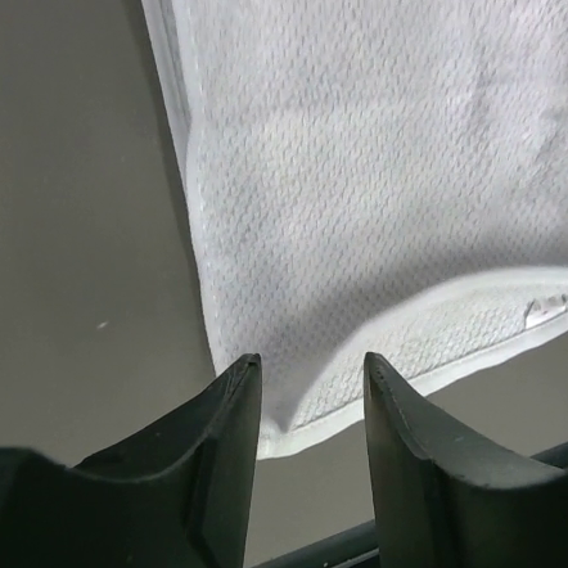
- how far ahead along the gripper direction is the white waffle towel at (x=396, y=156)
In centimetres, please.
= 11.5
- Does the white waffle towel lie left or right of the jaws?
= right
